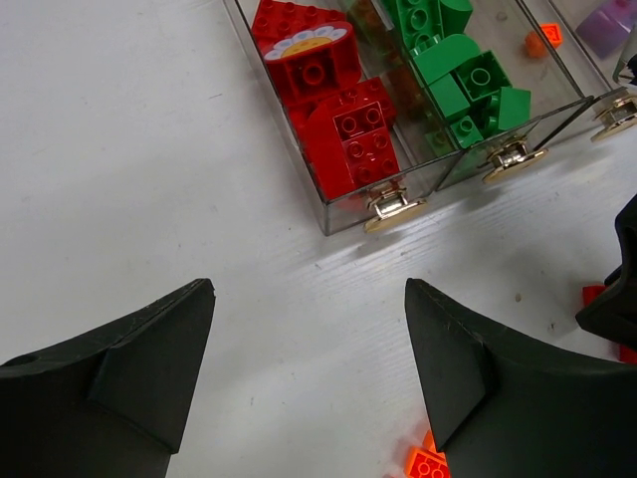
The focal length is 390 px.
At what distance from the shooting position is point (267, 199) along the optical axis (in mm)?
268

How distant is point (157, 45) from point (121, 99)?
0.052 m

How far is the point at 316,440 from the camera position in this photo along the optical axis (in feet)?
0.761

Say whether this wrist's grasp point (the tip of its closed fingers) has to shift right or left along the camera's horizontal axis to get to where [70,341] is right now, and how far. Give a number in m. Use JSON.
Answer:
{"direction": "left", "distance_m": 0.052}

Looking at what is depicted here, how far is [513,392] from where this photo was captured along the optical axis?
0.065 m

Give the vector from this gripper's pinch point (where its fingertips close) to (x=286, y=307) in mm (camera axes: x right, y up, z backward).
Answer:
(-17, -24, -101)

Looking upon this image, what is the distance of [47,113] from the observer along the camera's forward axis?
0.933ft

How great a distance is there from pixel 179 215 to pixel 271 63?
116 millimetres

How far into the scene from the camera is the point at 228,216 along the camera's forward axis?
265 mm

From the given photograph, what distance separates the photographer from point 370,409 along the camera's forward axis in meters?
0.236

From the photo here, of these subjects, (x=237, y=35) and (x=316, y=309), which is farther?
(x=237, y=35)

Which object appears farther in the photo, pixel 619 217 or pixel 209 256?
pixel 209 256

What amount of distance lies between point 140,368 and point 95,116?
10.21 inches

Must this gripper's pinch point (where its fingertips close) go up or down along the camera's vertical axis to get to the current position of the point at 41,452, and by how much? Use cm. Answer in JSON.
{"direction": "down", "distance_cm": 1.8}

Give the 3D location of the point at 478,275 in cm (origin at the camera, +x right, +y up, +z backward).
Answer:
(10.3, -2.0, -25.5)

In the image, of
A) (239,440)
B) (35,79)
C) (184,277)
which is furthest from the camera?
(35,79)

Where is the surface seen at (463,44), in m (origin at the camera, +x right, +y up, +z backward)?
(0.091, 0.128, -0.247)

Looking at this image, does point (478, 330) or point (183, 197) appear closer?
point (478, 330)

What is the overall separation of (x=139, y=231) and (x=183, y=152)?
0.063 m

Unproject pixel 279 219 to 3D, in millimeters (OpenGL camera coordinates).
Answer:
(-29, 17, -265)

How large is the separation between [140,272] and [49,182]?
0.316 feet

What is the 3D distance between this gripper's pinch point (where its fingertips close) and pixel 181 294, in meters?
0.046

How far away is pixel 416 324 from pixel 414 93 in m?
0.170

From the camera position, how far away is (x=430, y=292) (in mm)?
123

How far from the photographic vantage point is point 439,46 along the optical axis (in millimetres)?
243

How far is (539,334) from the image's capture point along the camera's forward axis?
24.6cm

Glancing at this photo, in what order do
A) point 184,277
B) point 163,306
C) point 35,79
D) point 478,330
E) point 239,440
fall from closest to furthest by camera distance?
point 478,330, point 163,306, point 239,440, point 184,277, point 35,79
